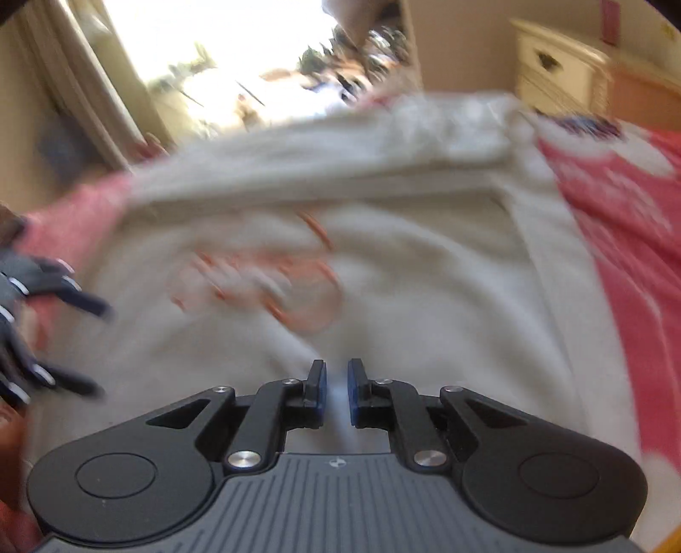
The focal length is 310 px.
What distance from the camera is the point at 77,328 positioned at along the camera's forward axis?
0.249 metres

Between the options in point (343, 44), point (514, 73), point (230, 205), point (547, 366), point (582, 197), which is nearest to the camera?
point (547, 366)

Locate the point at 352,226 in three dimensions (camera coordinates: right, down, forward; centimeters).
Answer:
(1.1, -4.8, 22.7)

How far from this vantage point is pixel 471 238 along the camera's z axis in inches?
7.66

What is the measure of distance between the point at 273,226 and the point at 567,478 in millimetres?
247

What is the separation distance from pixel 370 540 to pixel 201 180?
376mm

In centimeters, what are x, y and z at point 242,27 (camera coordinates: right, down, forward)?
(-85.3, -236.7, 201.5)

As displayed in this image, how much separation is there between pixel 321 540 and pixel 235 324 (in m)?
0.183

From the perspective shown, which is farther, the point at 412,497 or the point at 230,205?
the point at 230,205

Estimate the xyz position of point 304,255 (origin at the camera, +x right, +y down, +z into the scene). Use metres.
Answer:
(-0.024, -0.026, 0.224)

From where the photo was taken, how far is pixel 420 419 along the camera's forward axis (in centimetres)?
7.1

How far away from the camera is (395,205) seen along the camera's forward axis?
0.229 metres

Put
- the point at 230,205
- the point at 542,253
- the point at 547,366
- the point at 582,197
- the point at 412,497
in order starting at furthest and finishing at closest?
the point at 230,205 → the point at 582,197 → the point at 542,253 → the point at 547,366 → the point at 412,497

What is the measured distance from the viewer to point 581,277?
14.6 centimetres

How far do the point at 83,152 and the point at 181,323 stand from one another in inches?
70.75

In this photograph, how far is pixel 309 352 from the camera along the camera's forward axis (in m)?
0.181

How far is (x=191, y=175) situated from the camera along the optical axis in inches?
13.67

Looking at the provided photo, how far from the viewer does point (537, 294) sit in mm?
159

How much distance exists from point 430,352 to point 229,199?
0.761 ft

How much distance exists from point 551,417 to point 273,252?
210mm

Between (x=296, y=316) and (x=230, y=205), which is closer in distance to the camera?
(x=296, y=316)

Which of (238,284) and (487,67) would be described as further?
(487,67)

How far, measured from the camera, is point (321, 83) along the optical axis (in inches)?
67.28
